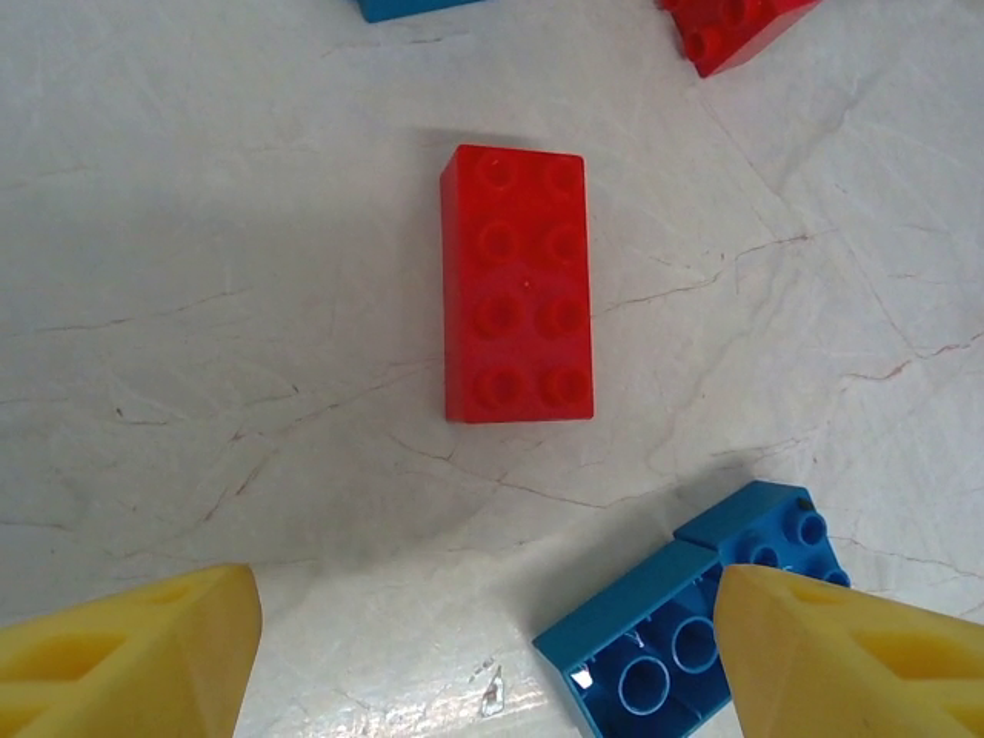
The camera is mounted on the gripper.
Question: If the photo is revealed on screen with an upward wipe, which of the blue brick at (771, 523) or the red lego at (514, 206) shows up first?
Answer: the blue brick

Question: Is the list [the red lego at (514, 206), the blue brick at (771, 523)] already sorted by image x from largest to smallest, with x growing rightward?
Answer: no

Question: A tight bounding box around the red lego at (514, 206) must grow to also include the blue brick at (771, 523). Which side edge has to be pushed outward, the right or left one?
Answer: right

